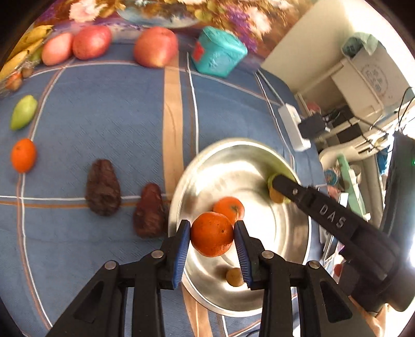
<question>Is the orange seen at <212, 234> at less than 3 inches from the camera?</question>
<answer>No</answer>
<question>Is the steel bowl seen at <285, 233> at less than 19 inches from the camera?</question>
<answer>Yes</answer>
<question>Is the teal box seen at <219, 52> at less than 3 inches from the camera?</question>
<answer>No</answer>
<question>Is pixel <248, 96> at less than 4.9 inches from the camera?</question>
<answer>No</answer>
<question>Is pixel <214, 191> at less than 10 inches from the camera?</question>
<answer>Yes</answer>
<question>Is pixel <234, 72> at less than 5.3 inches from the camera?</question>
<answer>No</answer>
<question>Give me the difference in range between pixel <231, 114> and pixel <179, 316>, the first being farther. No need to be exact.</question>
<answer>Approximately 4 inches</answer>
<question>Along the viewing direction, how far away is pixel <91, 135>? No need to be exact.</question>
<answer>Approximately 6 inches</answer>
